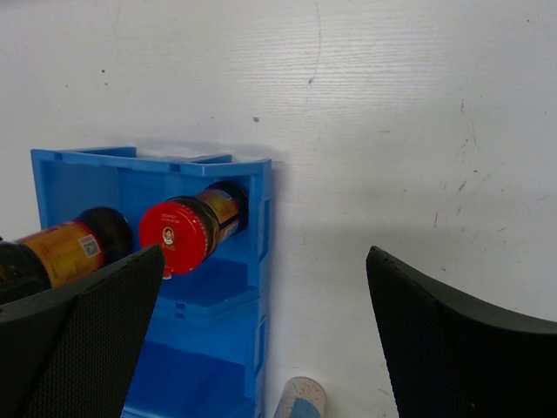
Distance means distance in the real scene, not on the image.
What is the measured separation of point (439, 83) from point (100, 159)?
1.116 feet

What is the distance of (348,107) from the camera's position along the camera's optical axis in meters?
0.362

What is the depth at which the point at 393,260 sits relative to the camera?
0.402 ft

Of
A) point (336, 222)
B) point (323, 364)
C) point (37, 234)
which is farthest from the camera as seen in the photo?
point (323, 364)

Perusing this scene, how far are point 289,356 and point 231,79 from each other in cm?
35.9

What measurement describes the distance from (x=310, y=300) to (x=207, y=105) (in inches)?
10.56

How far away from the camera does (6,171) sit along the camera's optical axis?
513mm

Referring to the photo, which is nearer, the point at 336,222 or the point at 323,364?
the point at 336,222

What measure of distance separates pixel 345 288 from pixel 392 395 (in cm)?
15.6

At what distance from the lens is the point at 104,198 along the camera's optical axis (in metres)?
0.439

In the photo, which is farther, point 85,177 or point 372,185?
point 85,177

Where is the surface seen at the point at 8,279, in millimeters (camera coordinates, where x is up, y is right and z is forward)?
(-49, -201, 250)

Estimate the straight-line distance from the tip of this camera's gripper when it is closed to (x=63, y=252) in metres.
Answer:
0.234

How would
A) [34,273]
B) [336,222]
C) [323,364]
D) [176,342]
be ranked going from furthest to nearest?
[176,342] > [323,364] > [336,222] > [34,273]

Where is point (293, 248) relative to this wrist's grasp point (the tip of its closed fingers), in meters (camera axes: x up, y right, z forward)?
(-0.025, 0.025, 0.269)

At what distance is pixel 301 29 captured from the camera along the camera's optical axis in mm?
355

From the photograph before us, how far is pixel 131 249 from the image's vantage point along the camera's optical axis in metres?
0.371

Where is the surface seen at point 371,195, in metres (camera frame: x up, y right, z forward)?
(0.021, 0.102, 0.378)

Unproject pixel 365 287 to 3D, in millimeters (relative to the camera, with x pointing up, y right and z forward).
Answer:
(-88, 103, 406)

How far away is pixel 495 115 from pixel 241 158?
0.883 feet

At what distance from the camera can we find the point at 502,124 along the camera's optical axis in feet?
1.077

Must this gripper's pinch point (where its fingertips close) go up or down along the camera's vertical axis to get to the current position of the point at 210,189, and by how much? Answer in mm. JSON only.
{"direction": "up", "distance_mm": 43}

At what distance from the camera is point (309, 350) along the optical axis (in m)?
0.447

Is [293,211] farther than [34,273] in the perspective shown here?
Yes

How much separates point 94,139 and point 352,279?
15.15 inches

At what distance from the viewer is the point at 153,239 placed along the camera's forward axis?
0.988 ft

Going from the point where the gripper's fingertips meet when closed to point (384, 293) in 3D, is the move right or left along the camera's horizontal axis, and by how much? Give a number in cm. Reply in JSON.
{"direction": "right", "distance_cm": 4.5}
